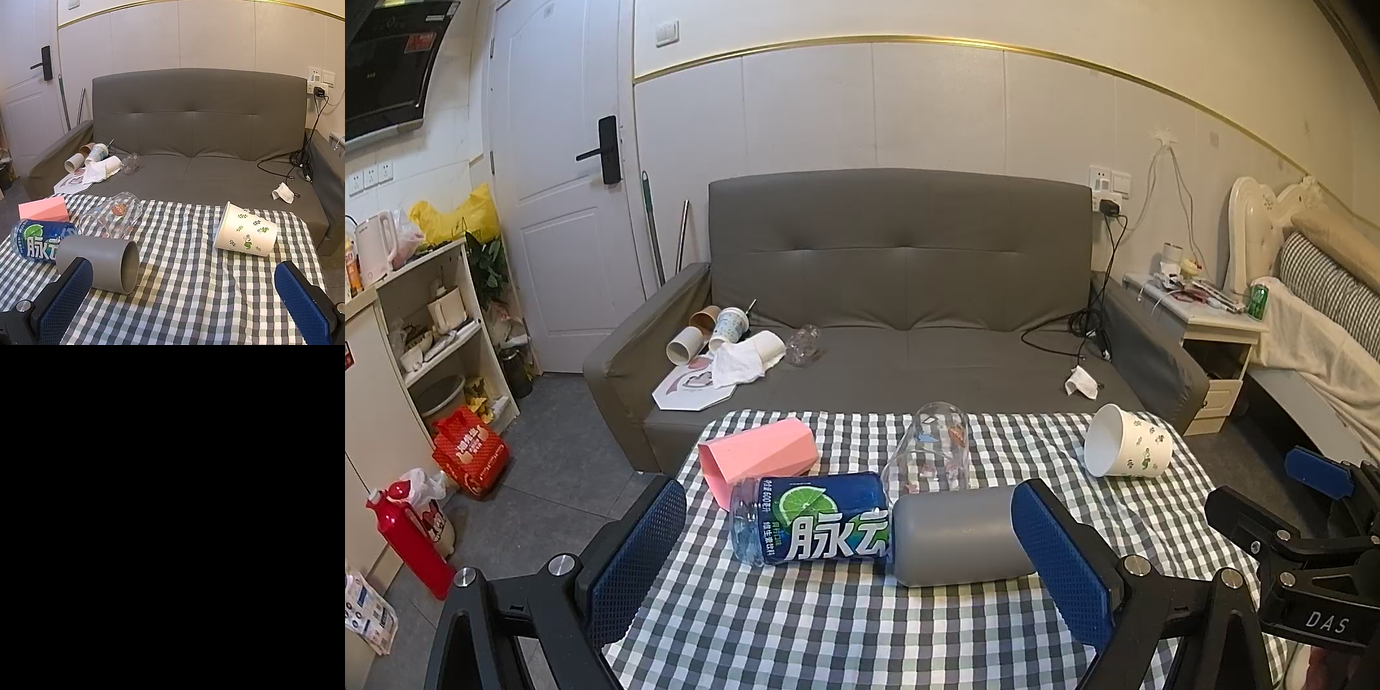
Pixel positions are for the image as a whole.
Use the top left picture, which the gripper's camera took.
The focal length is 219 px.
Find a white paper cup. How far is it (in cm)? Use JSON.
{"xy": [247, 235], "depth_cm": 28.8}
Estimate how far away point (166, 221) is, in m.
0.392
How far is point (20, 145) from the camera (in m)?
1.508
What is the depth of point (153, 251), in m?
0.334
